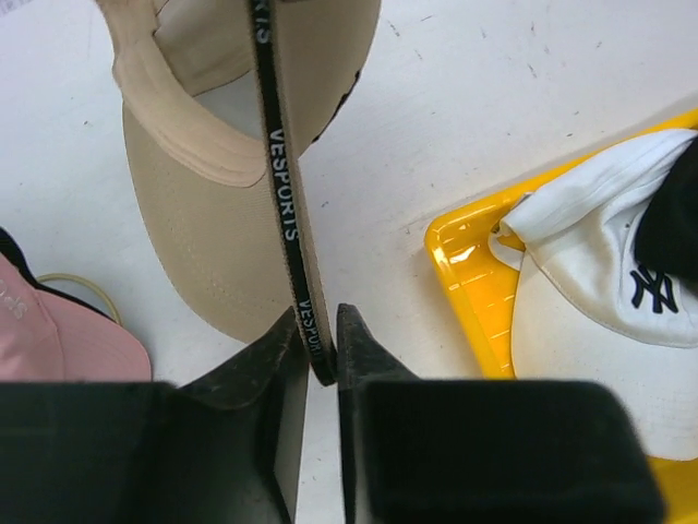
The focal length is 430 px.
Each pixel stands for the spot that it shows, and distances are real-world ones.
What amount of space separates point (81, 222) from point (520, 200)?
0.395 metres

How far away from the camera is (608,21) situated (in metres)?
0.386

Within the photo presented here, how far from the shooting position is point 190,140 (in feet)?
0.557

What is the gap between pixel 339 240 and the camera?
38.0 cm

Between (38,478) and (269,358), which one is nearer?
(38,478)

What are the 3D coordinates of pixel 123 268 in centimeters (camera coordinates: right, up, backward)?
(-20.3, -0.2, -39.9)

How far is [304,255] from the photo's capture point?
0.089m

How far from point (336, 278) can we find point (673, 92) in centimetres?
33.5

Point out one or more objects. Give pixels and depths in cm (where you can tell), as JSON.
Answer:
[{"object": "white cap", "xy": [589, 272], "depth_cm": 31.0}, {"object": "yellow tray", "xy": [469, 284]}]

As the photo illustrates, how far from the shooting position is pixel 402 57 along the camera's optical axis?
0.402 metres

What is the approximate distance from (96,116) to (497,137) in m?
0.392

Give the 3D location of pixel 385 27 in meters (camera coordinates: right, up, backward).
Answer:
(0.043, 0.230, -0.410)

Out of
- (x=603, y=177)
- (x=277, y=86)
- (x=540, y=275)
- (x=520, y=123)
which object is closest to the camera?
(x=277, y=86)

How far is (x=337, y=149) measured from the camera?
1.293 feet

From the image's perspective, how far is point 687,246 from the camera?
11.12 inches

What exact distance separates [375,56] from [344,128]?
0.078 m

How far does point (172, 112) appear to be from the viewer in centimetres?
16.0

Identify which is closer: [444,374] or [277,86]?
[277,86]
